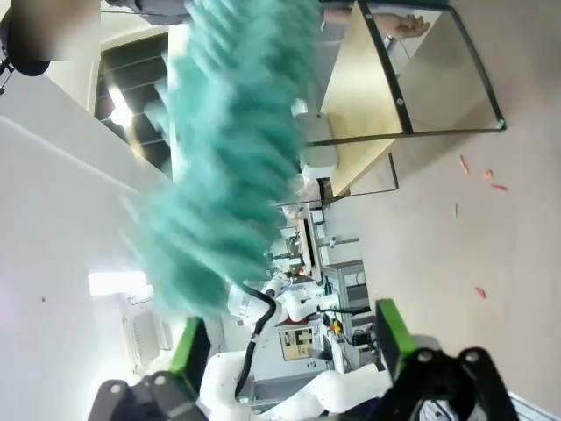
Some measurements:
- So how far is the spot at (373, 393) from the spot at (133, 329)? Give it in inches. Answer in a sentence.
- As the crow flies, the spot at (373, 393) to the spot at (133, 329) is 107.3 inches.
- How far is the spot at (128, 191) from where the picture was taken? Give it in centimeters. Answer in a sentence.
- The distance between the lens and the spot at (128, 191) is 312.5 centimeters.
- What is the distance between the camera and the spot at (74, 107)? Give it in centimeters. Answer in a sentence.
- The camera is separated from the spot at (74, 107) by 215.1 centimeters.
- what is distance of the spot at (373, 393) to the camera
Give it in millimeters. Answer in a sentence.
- Looking through the camera, the spot at (373, 393) is about 822 millimeters away.
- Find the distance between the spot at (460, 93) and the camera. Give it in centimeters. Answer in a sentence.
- The distance between the lens and the spot at (460, 93) is 40.5 centimeters.
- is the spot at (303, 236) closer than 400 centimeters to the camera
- yes
